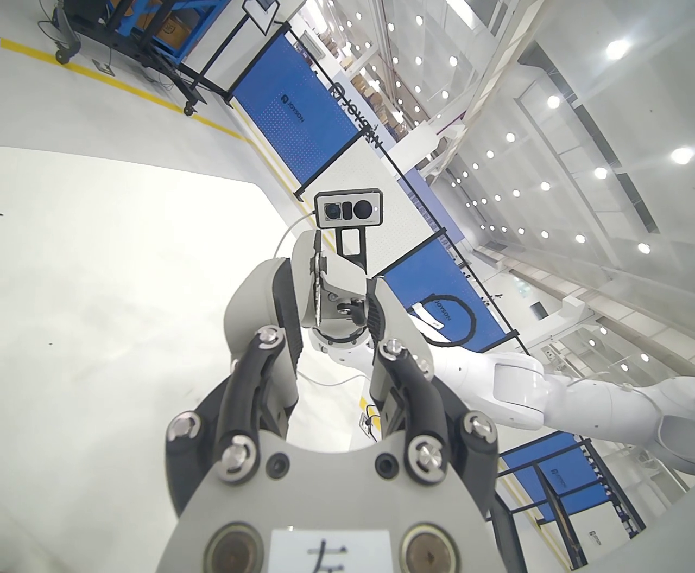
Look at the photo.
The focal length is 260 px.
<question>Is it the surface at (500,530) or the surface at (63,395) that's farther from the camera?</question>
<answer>The surface at (500,530)</answer>
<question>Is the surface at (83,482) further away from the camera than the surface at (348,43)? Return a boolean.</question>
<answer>False</answer>
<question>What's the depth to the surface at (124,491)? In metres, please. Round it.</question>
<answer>Roughly 0.2 metres</answer>
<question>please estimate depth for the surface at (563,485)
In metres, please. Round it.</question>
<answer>Roughly 3.2 metres</answer>
